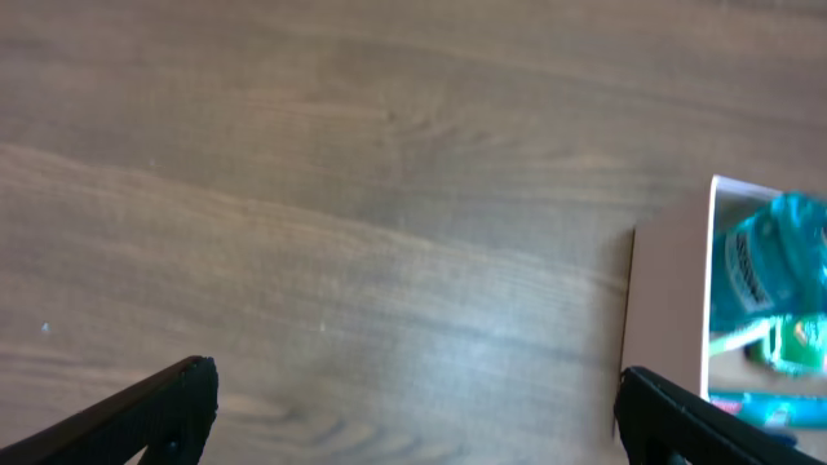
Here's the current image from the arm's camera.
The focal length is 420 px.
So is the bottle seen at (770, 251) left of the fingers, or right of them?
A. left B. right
B.
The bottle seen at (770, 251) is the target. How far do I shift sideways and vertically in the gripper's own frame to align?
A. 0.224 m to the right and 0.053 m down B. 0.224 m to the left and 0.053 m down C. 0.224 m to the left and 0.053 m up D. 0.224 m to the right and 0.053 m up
A.
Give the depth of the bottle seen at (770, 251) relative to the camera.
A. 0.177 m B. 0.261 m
B.
